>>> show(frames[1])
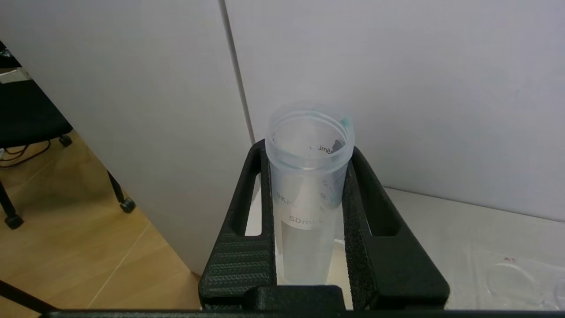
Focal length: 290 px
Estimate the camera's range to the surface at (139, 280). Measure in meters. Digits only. 1.167
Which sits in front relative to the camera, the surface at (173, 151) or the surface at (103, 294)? surface at (173, 151)
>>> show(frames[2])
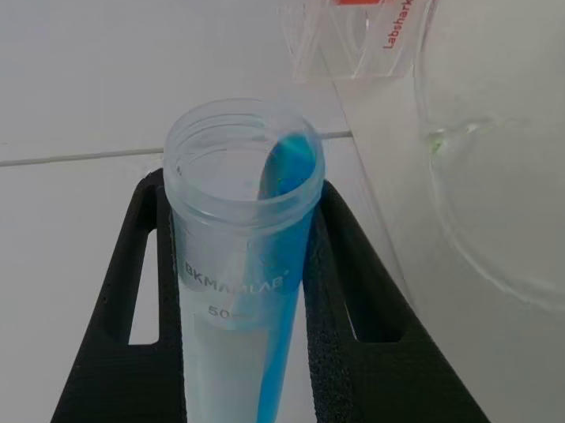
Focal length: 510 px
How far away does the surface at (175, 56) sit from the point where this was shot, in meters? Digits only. 0.450
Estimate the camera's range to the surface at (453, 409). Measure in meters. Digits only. 0.073
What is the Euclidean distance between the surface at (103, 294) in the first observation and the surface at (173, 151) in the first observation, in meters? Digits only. 1.026
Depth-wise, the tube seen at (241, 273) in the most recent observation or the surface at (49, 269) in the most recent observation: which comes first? tube seen at (241, 273) in the most recent observation
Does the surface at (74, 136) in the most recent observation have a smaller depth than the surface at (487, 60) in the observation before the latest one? no
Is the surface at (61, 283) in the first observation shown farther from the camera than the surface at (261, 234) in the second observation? yes
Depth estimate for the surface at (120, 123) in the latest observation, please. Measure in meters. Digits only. 0.409
